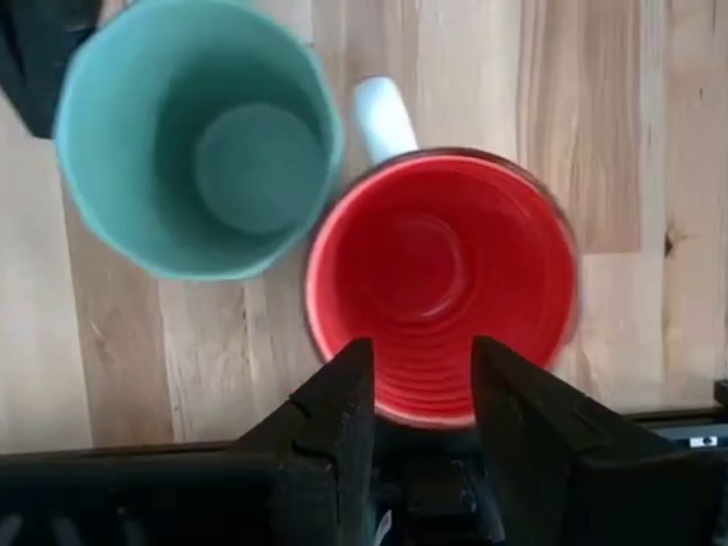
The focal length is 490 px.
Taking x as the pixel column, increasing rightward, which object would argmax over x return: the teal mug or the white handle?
the white handle
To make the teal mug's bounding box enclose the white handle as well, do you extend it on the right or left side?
right
